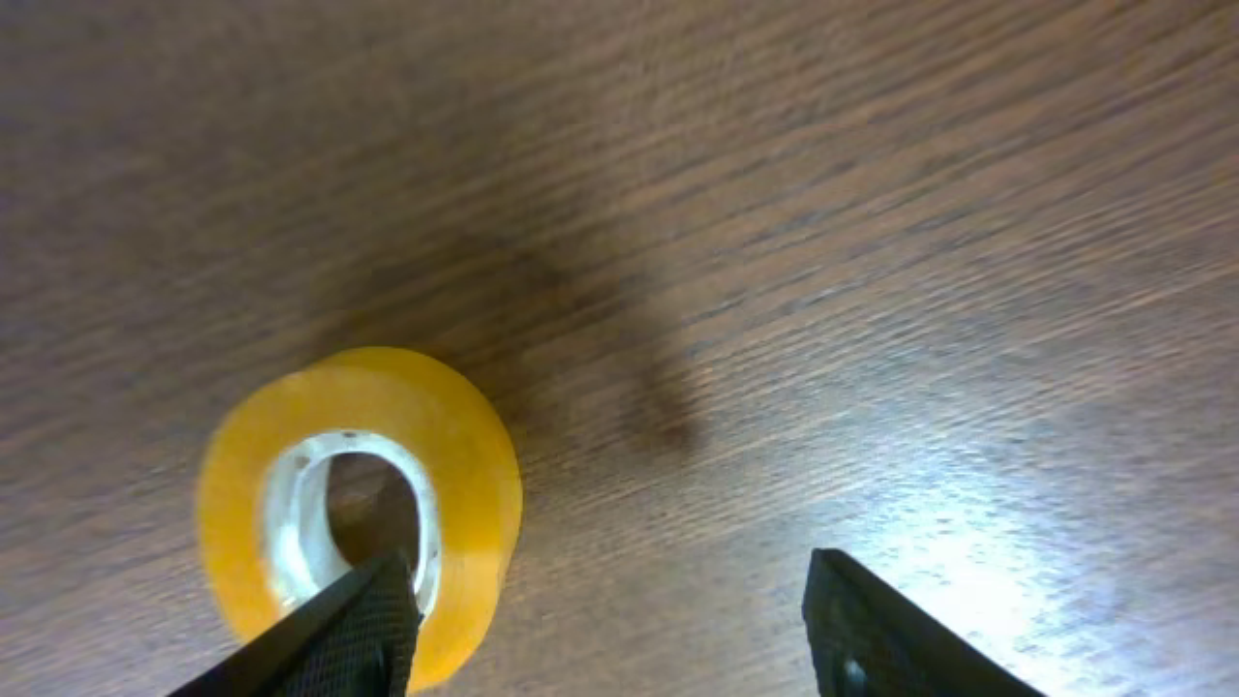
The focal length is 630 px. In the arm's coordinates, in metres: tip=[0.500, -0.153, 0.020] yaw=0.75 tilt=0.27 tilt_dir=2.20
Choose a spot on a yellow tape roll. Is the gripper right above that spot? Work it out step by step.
Yellow tape roll: at (380, 397)
Where the gripper would land: (609, 503)
Gap right in the image ≈ -0.036 m
Gap up in the image ≈ 0.026 m
Image right, in the arm's axes = (cos(yaw), sin(yaw)) = (cos(0.75), sin(0.75)) = (0.732, 0.682)
Image up, in the arm's axes = (-sin(yaw), cos(yaw)) = (-0.682, 0.732)
Move = gap right × image right + gap up × image up = -0.036 × (0.732, 0.682) + 0.026 × (-0.682, 0.732) = (-0.044, -0.006) m
Goal = tip + move = (0.500, -0.153) + (-0.044, -0.006) = (0.456, -0.159) m
Distance to move = √((-0.044)² + (-0.006)²) = 0.044 m
Lined up (within 0.02 m)? 0.044 ≥ 0.02, so no
